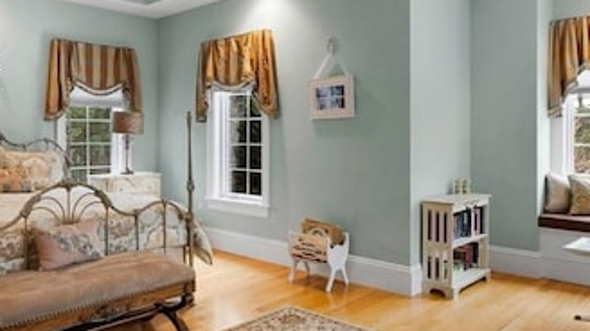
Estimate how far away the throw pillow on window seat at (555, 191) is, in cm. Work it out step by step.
Edges: (556, 174), (556, 213)
True span ≈ 35.9 cm
Span in pixels = 213 − 174 = 39 px
Focal length ≈ 510 px
Depth = focal length × true span ÷ span in pixels = 510 × 35.9 ÷ 39 = 469.5 cm
